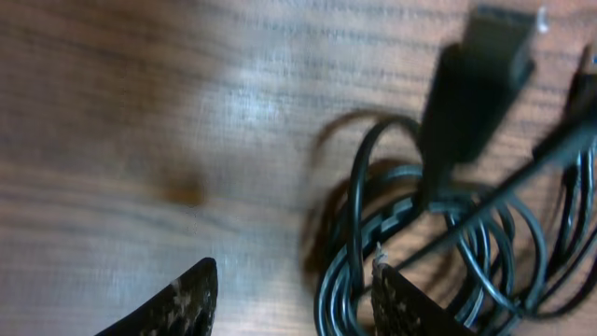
the surface at (x=115, y=226) depth (from camera) (inches) = 4.2
direct distance the surface at (x=159, y=235)–the surface at (x=506, y=207) (inches) = 6.6
closer to camera (the surface at (x=62, y=19) vs the surface at (x=321, y=198)) = surface at (x=62, y=19)
